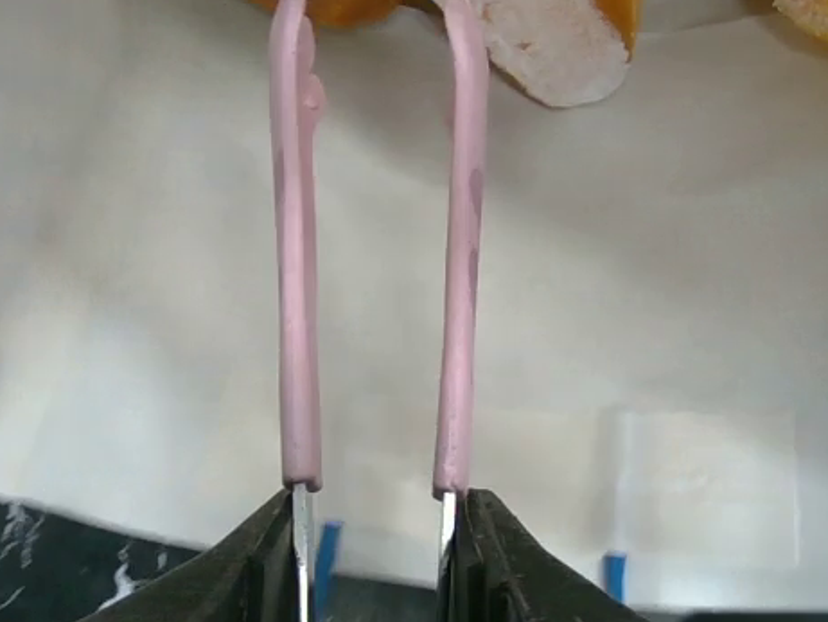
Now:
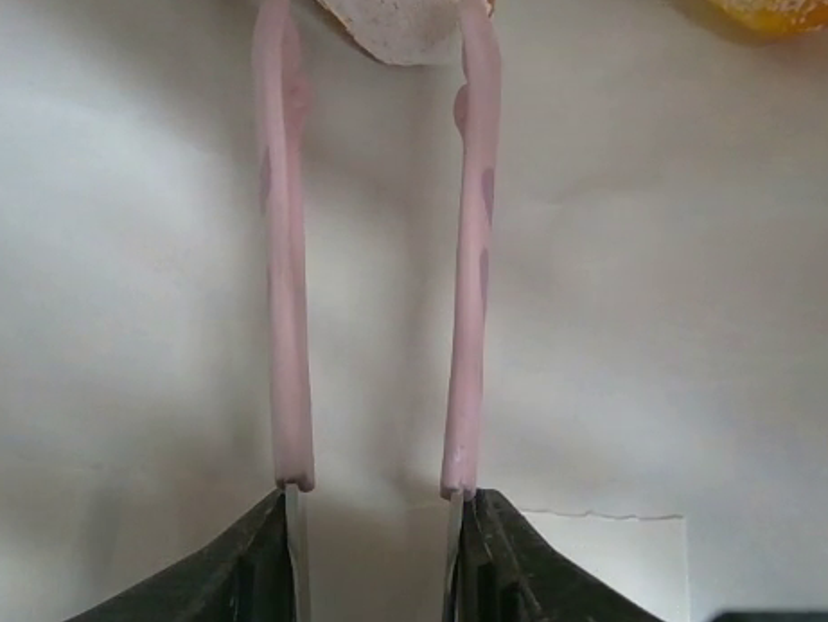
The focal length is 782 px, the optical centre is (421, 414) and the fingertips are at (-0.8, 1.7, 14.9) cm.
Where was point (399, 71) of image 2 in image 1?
[562, 112]
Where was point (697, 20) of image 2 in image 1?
[798, 48]
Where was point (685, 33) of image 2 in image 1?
[787, 58]
